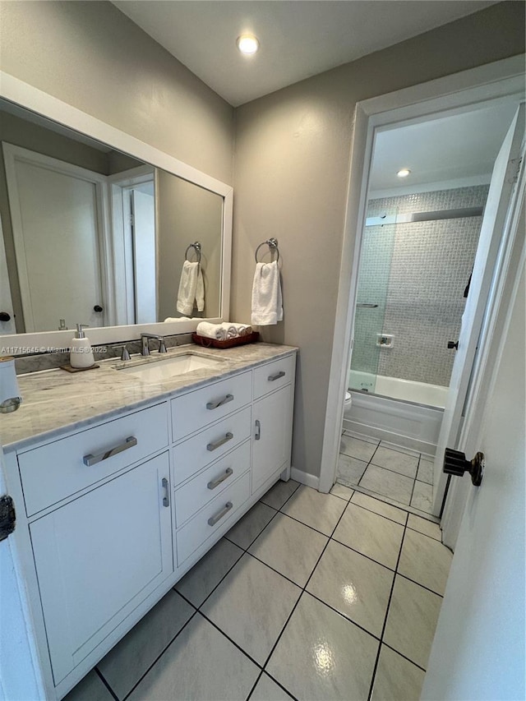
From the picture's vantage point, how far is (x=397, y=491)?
6.10 ft

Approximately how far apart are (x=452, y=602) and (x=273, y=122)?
2221mm

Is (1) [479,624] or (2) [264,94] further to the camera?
(2) [264,94]

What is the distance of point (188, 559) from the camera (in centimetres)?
118

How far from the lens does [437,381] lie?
9.16 feet

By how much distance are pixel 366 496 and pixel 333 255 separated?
1508 mm

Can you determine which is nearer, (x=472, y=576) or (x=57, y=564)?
(x=472, y=576)

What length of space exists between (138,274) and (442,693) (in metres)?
1.76

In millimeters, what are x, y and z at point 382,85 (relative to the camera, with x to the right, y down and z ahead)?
(576, -1279, 1355)

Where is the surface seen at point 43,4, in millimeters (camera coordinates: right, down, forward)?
(-784, -1233, 1003)

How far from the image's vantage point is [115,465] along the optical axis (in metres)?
0.86

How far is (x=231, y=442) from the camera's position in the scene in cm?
133

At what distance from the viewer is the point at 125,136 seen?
4.23 ft

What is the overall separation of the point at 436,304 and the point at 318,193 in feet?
6.07

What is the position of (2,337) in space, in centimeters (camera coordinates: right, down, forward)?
(-98, -5, 106)

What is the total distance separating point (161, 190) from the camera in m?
1.51

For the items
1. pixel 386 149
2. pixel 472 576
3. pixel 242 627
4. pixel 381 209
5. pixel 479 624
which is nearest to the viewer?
pixel 479 624

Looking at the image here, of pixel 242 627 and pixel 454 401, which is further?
pixel 454 401

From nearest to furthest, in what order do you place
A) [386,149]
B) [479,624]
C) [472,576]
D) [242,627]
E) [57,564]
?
[479,624] → [472,576] → [57,564] → [242,627] → [386,149]

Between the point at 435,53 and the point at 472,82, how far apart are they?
0.23 metres

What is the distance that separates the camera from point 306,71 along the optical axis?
4.88 feet

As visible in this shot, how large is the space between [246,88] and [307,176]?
2.10 ft

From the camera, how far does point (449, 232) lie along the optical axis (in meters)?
2.63
